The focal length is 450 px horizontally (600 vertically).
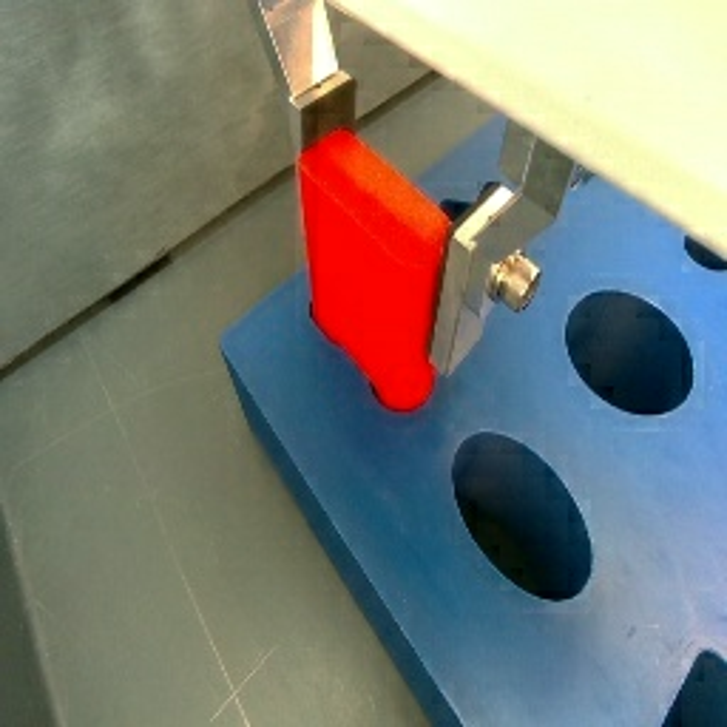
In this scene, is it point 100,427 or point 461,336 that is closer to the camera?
point 461,336

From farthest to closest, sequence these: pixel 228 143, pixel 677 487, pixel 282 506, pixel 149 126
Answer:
pixel 228 143 > pixel 149 126 > pixel 282 506 > pixel 677 487

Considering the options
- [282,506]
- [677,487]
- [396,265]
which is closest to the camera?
[396,265]

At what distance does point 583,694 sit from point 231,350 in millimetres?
137

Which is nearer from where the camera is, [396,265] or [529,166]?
[529,166]

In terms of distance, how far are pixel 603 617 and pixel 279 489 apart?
0.13 metres

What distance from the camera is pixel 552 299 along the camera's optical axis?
17.1cm

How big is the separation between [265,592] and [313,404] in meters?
0.06

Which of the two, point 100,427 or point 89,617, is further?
point 100,427

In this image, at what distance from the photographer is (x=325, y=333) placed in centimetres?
16.6

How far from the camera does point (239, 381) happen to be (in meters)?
0.17

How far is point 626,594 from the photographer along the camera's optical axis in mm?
121

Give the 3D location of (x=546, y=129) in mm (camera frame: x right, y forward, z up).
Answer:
(28, 63, 26)

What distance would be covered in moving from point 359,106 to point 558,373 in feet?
0.74

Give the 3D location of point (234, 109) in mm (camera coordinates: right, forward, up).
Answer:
(-76, 278, 121)

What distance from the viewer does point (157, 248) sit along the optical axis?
0.862 ft

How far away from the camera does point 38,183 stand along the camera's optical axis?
235 millimetres

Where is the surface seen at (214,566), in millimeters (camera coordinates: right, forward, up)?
(-58, 182, -62)

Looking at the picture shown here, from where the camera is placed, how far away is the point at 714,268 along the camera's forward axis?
186mm

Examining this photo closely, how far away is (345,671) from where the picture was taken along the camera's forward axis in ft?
0.53

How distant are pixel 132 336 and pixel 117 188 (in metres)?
0.07

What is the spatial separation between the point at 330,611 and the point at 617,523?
10.3 centimetres

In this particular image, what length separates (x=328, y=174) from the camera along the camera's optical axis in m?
0.13
